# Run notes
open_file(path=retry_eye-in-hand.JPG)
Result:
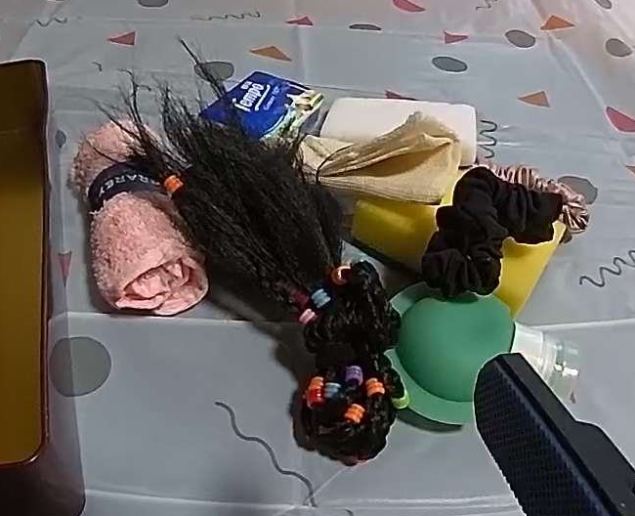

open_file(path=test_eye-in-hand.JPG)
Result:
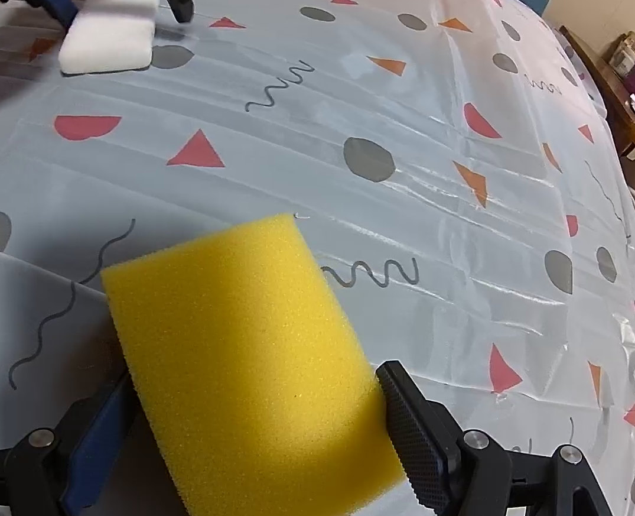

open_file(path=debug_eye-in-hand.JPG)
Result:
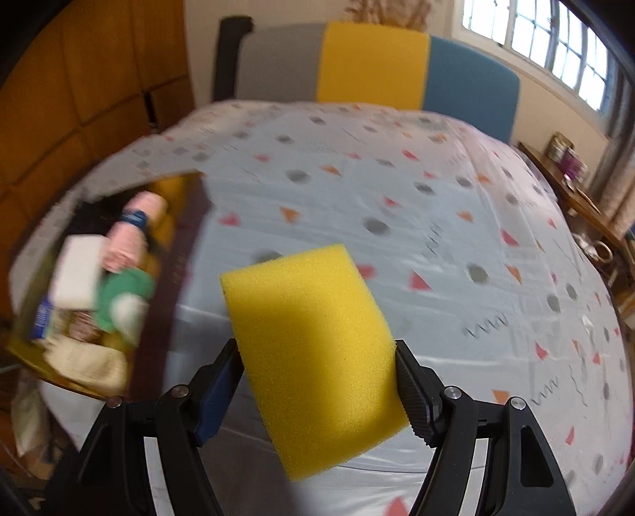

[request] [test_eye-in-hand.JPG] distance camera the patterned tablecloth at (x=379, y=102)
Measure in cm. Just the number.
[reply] 22.1
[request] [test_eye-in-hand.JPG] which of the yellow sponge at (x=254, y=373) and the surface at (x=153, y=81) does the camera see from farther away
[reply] surface at (x=153, y=81)
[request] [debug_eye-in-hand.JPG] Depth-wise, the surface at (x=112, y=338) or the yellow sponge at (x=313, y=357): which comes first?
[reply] yellow sponge at (x=313, y=357)
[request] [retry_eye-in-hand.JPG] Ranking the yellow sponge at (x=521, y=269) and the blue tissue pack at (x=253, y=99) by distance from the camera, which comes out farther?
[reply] blue tissue pack
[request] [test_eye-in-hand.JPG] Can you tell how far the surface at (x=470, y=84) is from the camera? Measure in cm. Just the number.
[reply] 26.3
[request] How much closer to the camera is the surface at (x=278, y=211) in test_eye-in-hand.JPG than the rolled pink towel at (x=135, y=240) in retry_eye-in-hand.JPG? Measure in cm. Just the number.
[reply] 9.2
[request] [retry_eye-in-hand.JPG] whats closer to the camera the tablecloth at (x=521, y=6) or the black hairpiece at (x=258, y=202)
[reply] black hairpiece
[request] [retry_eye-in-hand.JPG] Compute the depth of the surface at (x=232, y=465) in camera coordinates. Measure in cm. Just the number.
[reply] 22.7
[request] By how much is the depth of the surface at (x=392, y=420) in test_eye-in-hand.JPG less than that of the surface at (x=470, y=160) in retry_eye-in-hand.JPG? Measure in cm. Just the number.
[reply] 25.6
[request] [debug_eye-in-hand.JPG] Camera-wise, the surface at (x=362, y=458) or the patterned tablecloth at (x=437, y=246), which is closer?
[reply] surface at (x=362, y=458)
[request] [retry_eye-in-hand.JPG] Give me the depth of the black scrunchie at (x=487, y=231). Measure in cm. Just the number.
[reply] 25.1
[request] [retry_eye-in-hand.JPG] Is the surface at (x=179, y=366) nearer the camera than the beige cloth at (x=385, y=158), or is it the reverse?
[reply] surface at (x=179, y=366)
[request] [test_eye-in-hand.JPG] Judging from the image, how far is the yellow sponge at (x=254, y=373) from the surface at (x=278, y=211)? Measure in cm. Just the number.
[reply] 8.4
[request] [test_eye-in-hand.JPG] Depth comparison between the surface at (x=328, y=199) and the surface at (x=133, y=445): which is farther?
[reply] surface at (x=328, y=199)
